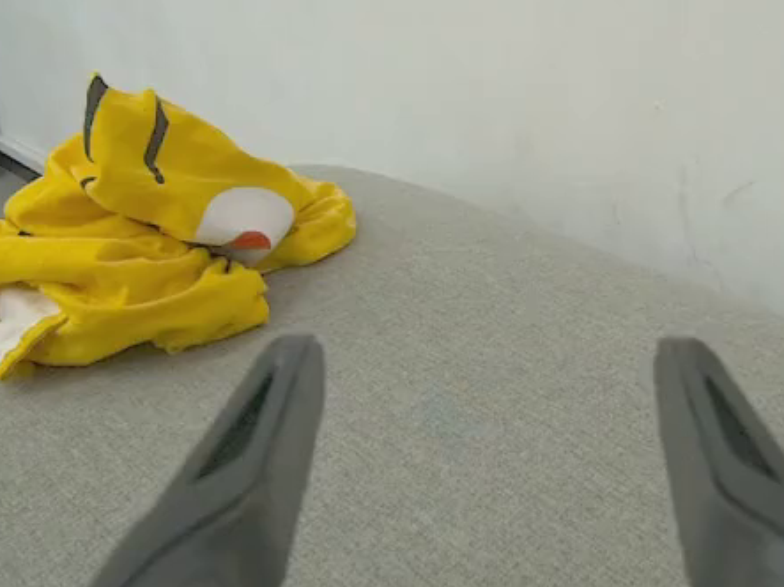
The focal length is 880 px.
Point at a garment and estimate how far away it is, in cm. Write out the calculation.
Location: (131, 246)
Opposite edges: (46, 164), (214, 340)
Span in the image = sqrt((214 - 46)**2 + (340 - 164)**2) = 243 px
Real span ~ 11.1 cm
Depth = focal length * real span / span in the image = 880 * 11.1 / 243 = 40.2 cm
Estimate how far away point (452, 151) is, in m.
0.72
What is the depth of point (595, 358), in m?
0.38
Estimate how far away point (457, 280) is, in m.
0.44
